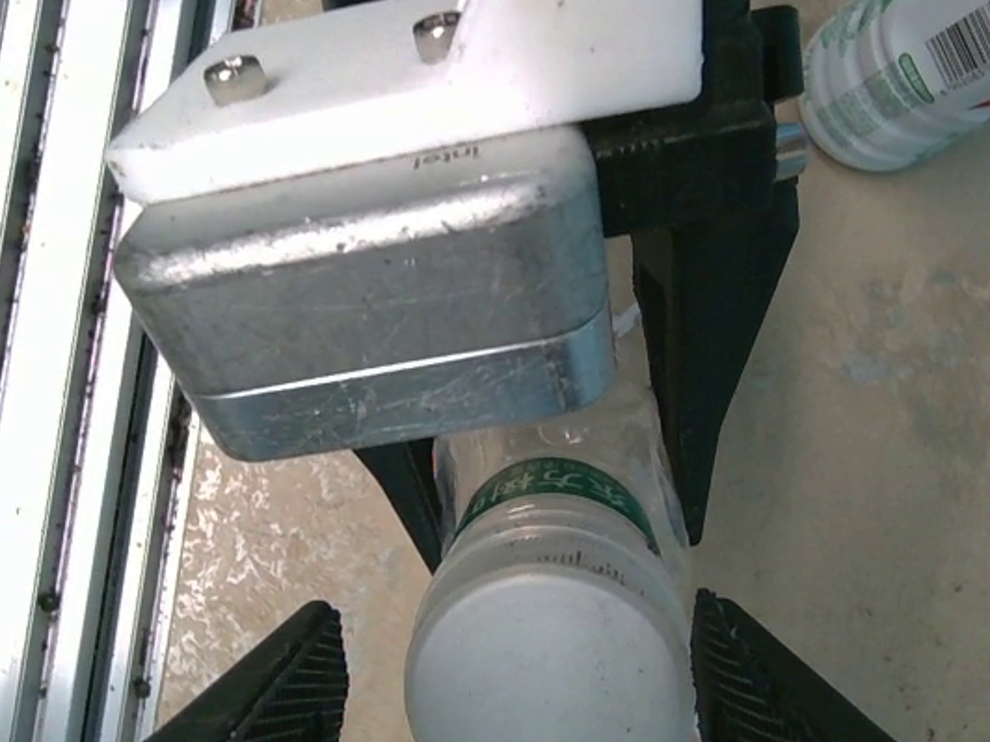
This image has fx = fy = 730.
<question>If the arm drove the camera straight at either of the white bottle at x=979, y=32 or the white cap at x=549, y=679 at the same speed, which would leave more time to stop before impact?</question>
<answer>the white bottle</answer>
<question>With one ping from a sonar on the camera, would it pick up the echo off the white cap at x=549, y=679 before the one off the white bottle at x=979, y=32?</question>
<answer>yes</answer>
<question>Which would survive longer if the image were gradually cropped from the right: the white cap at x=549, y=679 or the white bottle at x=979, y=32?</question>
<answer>the white cap</answer>
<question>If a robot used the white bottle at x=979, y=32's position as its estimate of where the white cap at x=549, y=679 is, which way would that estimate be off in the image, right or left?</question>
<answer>right</answer>
